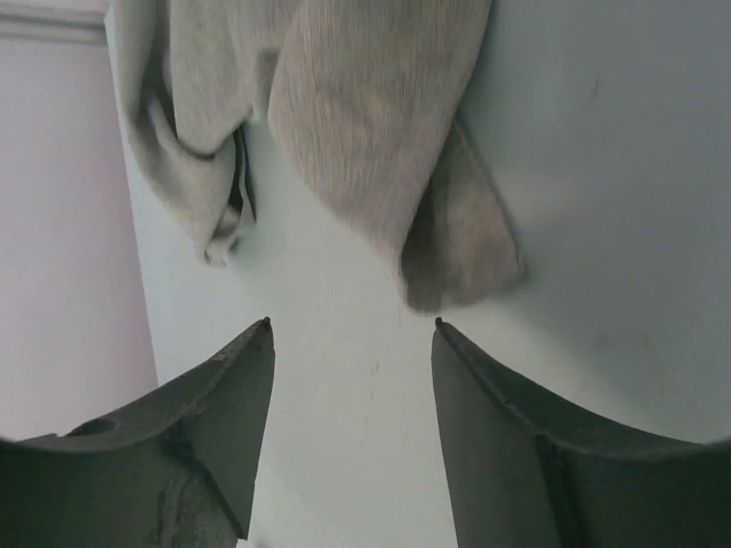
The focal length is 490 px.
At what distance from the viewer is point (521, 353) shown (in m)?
0.15

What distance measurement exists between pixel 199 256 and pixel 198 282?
0.12m

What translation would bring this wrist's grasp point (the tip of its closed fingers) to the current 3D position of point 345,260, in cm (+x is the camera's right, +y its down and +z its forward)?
(-0.5, -2.3, 7.0)

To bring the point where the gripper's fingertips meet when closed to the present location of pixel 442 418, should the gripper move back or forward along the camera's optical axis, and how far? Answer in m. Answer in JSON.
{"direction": "back", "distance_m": 0.019}

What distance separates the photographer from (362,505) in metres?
0.24

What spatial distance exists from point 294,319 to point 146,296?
0.39m

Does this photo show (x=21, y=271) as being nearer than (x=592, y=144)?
No

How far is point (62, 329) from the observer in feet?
2.05

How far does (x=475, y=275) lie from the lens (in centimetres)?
15.8

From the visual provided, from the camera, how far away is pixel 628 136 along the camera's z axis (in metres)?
0.11

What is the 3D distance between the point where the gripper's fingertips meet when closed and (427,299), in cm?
3.2

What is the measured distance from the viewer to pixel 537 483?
2.52 inches

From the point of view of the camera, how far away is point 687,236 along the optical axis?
108mm

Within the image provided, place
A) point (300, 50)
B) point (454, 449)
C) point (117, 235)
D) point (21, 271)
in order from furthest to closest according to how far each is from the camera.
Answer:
point (117, 235) > point (21, 271) > point (300, 50) > point (454, 449)

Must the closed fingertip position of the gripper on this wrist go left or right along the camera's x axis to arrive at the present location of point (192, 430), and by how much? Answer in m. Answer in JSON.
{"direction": "left", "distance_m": 0.022}

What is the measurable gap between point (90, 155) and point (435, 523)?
0.62 m

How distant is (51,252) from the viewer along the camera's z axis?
0.61 meters

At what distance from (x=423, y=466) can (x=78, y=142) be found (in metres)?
0.61

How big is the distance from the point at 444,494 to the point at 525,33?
0.524ft

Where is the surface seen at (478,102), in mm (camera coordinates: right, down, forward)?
(34, -51, 148)

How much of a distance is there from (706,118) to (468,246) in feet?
0.23

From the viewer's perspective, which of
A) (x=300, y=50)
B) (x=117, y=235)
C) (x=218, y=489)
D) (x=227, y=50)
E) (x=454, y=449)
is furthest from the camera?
(x=117, y=235)

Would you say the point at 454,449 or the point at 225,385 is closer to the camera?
the point at 225,385

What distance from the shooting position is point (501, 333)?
0.15m

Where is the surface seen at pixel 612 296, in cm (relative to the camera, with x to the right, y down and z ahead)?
(6.2, 0.6, 12.3)

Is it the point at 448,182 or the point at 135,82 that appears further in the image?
the point at 135,82

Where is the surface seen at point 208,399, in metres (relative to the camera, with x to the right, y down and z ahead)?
(-0.028, 0.022, 0.086)
